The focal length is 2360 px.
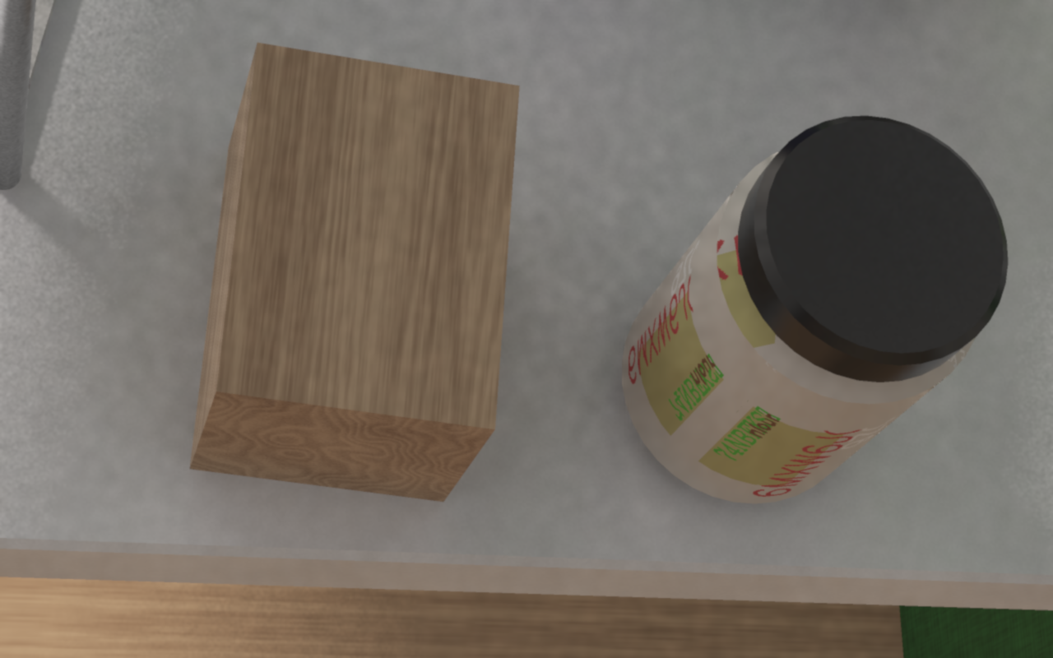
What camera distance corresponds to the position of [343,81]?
0.54 metres

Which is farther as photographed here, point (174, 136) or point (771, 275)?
point (174, 136)

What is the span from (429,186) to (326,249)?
2.9cm

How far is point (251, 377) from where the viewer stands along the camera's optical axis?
0.51 meters

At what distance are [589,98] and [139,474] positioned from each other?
0.509 ft

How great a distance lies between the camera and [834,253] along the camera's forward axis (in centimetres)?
49.5

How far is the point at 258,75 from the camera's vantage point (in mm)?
530

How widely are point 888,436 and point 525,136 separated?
4.72 inches

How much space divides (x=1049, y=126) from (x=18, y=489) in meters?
0.29

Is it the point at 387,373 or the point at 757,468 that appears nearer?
the point at 387,373

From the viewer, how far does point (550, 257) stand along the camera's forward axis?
0.59 m

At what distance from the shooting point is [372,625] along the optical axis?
147.6 centimetres

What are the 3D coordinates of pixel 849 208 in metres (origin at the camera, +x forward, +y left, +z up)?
(0.500, -0.068, 0.025)

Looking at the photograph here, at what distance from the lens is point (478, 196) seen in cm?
53.3

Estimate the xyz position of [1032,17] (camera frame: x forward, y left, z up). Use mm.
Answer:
(655, -140, 86)

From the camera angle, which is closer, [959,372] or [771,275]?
[771,275]

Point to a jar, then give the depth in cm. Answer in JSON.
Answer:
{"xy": [814, 308], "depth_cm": 49.0}

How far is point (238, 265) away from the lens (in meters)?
0.51
